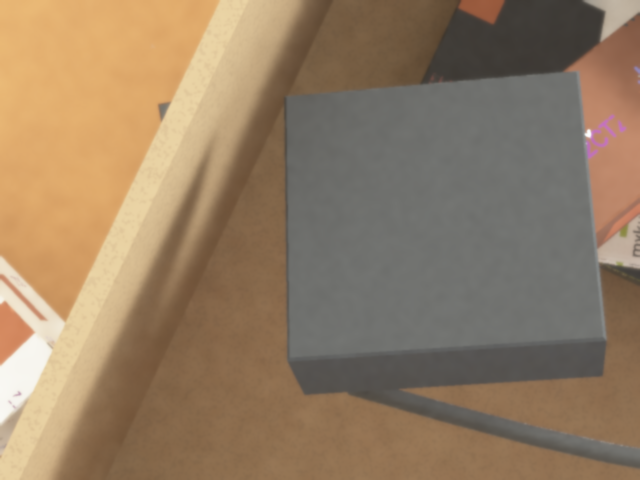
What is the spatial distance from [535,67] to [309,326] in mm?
200

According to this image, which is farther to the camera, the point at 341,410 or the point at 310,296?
the point at 341,410

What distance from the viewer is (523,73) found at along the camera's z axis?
548 millimetres

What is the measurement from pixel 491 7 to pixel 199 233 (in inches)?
5.51

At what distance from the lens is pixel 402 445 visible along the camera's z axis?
0.581 metres

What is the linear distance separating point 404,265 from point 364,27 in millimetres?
221

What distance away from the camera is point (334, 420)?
582mm

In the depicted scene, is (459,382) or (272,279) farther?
(272,279)

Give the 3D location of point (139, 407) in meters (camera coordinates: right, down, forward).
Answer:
(-0.070, 0.065, 0.581)

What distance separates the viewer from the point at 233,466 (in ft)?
1.905

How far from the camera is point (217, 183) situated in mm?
490

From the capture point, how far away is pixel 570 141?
1.304 feet

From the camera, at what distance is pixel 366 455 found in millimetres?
581

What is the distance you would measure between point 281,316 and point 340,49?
0.108 meters

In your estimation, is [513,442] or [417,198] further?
[513,442]

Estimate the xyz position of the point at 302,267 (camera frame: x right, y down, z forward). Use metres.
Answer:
(-0.005, 0.007, 0.394)

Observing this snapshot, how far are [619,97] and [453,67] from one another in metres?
0.112

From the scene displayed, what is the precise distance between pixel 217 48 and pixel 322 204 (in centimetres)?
5.5

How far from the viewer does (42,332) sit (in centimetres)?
51.9

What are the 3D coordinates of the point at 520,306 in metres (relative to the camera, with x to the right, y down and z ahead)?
(0.051, 0.017, 0.382)

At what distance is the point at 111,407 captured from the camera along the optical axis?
0.488 m
